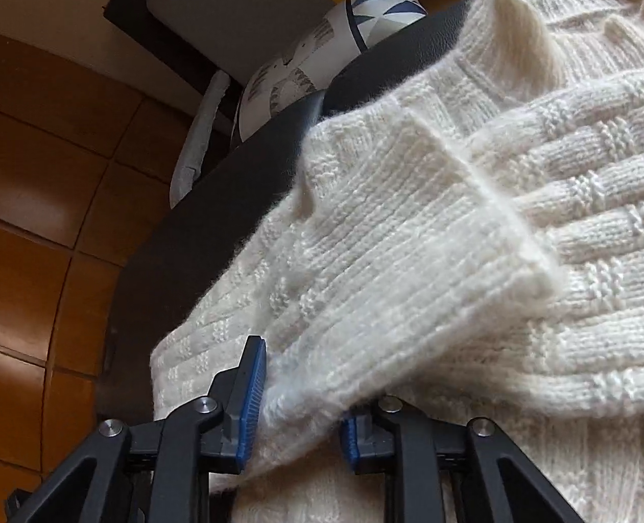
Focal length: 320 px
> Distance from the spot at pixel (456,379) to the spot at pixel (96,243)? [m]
1.154
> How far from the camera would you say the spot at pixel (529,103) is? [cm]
8.3
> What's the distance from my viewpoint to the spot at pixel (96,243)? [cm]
88.8
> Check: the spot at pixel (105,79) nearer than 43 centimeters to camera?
no
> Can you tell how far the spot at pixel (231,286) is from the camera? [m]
0.199
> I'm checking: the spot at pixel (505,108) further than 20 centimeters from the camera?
no
